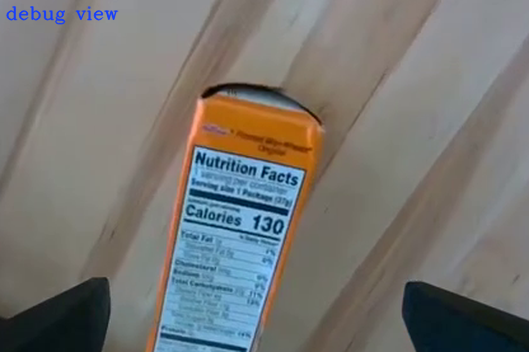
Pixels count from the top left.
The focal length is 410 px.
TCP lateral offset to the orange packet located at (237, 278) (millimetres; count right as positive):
-5
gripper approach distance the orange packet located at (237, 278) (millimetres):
33
